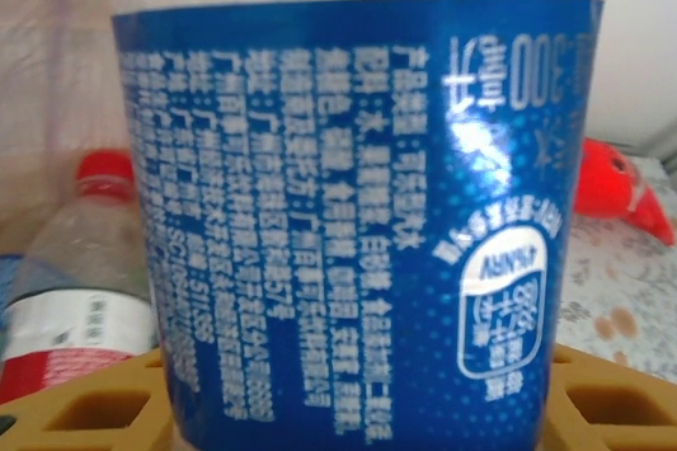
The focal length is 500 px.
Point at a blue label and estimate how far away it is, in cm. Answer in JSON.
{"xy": [357, 164], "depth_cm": 4.8}
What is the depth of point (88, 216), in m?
0.238
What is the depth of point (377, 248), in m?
0.049
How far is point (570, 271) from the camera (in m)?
0.643
